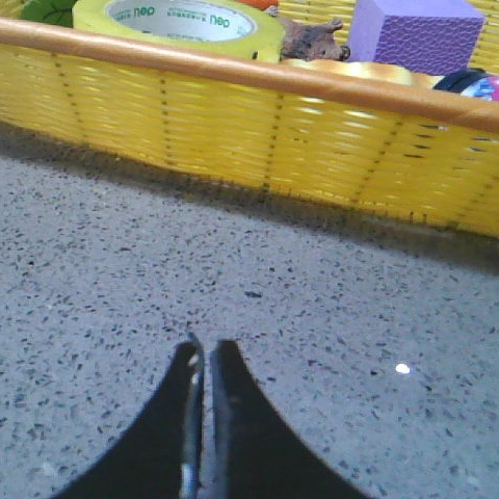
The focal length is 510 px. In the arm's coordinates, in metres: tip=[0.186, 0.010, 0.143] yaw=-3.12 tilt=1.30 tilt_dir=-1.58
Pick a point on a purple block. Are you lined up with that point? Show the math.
Purple block: at (415, 35)
Where the gripper would land, going straight down: (198, 459)
Gap right in the picture ≈ 0.128 m
Gap up in the picture ≈ 0.237 m
Picture right, in the arm's axes = (cos(yaw), sin(yaw)) = (cos(-3.12), sin(-3.12)) = (-1.000, -0.022)
Picture up, in the arm's axes = (-sin(yaw), cos(yaw)) = (0.022, -1.000)
Move = gap right * picture right + gap up * picture up = 0.128 * (-1.000, -0.022) + 0.237 * (0.022, -1.000) = (-0.123, -0.240) m
Target = tip + move = (0.186, 0.010) + (-0.123, -0.240) = (0.063, -0.230) m
Distance to move = sqrt((-0.123)^2 + (-0.240)^2) = 0.270 m
Lined up (within 0.02 m)? 0.270 >= 0.02, so no
